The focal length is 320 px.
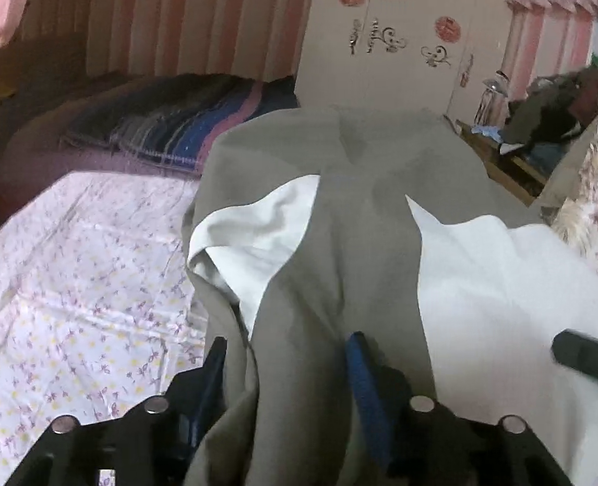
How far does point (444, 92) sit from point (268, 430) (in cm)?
265.4

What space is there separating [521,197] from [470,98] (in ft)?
4.35

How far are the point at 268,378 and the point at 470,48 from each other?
276.0cm

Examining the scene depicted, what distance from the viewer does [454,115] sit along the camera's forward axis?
2.23 meters

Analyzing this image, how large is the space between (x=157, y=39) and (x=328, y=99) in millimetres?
1735

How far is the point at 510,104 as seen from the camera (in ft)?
5.10

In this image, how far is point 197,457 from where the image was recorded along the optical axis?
61 mm

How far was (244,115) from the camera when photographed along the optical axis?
140.9 centimetres

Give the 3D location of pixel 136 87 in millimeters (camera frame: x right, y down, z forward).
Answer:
(-1059, -1055, 1769)

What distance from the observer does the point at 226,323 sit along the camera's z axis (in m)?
0.12

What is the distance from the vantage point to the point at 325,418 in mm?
90

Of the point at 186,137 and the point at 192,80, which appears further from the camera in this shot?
the point at 192,80

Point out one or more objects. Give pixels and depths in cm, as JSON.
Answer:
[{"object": "striped blanket", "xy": [172, 125], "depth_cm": 109.5}, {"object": "white wardrobe", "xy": [402, 25], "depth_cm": 188.1}, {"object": "pink floral sheet", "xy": [42, 328], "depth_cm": 14.3}]

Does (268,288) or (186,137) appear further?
(186,137)

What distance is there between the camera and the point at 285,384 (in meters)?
0.09

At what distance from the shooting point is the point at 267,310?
11.4 cm

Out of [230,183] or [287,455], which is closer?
[287,455]

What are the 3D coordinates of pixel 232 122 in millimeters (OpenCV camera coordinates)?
(-268, -502, 1253)
